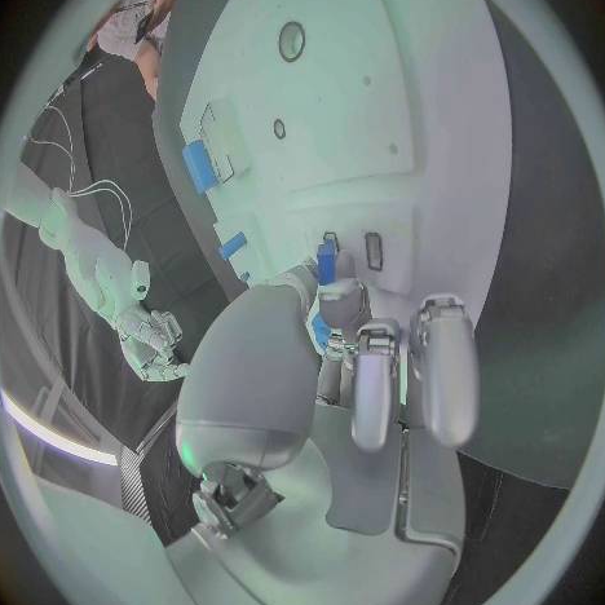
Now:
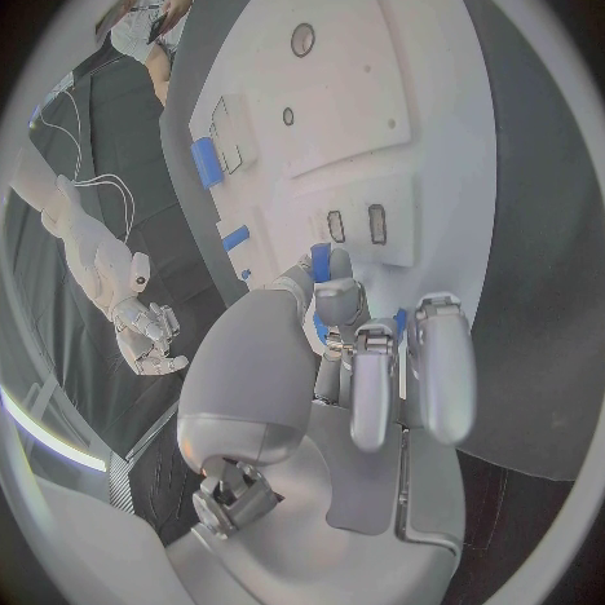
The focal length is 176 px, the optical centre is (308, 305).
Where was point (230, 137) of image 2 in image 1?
[221, 147]
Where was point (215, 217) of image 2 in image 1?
[212, 218]
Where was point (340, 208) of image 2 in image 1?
[336, 231]
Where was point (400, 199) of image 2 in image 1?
[399, 230]
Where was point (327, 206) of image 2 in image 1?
[323, 226]
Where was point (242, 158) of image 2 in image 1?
[234, 168]
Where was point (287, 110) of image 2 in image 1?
[278, 122]
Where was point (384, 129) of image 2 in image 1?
[385, 154]
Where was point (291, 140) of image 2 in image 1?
[284, 154]
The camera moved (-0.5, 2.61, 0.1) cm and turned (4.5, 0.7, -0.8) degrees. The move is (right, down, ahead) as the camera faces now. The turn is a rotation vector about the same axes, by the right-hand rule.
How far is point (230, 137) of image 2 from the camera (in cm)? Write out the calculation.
Match in image 1: (221, 147)
Lens distortion: too large to triangulate
Depth ≈ 14.8 cm
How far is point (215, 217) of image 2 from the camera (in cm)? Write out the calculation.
Match in image 1: (212, 218)
Lens distortion: too large to triangulate
Depth ≈ 33.8 cm
